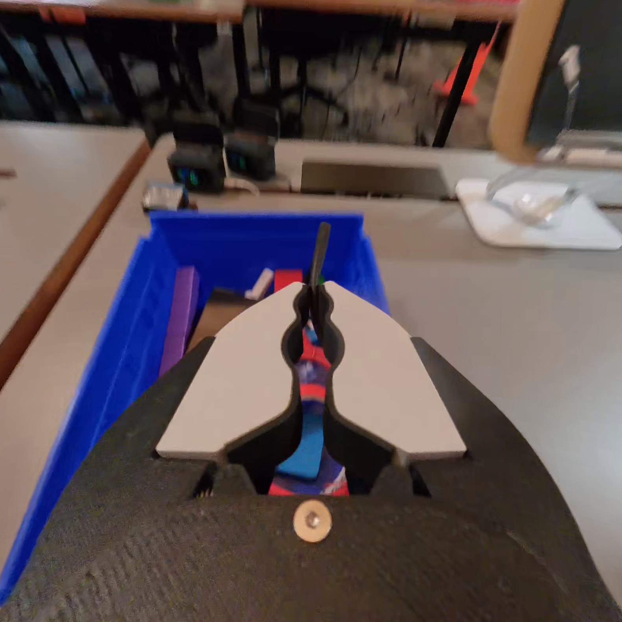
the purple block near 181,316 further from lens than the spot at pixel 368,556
yes
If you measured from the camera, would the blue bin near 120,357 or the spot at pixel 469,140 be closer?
the blue bin near 120,357
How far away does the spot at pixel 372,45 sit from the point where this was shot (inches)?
~128.2 inches
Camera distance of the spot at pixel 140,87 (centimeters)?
~211.4 centimeters
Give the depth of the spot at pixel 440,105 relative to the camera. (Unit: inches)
~101.2 inches
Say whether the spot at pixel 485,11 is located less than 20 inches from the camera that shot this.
no
